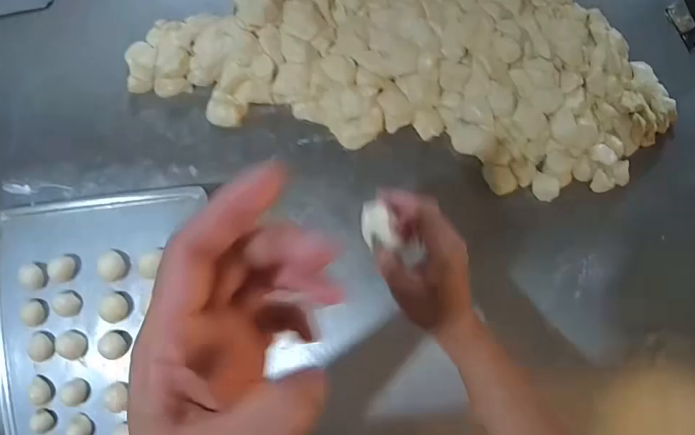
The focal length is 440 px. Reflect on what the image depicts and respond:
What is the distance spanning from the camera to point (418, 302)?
40.0 centimetres

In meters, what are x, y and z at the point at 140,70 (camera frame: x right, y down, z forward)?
(-0.270, -0.207, 0.526)

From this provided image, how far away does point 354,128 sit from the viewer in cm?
55.1

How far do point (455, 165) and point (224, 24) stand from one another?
0.358 metres

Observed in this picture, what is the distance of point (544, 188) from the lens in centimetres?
56.4

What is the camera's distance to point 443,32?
0.530m

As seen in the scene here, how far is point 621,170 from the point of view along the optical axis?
1.893 ft

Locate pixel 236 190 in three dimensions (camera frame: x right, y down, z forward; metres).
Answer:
(-0.042, -0.011, 0.166)

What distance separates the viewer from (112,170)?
21.12 inches

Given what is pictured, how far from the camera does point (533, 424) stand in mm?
373

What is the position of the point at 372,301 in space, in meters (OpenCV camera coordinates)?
(0.032, 0.104, 0.548)

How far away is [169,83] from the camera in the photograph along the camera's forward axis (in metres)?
0.542

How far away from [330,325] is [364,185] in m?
0.182

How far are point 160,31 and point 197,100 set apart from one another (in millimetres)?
116

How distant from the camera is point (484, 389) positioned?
39.3 cm
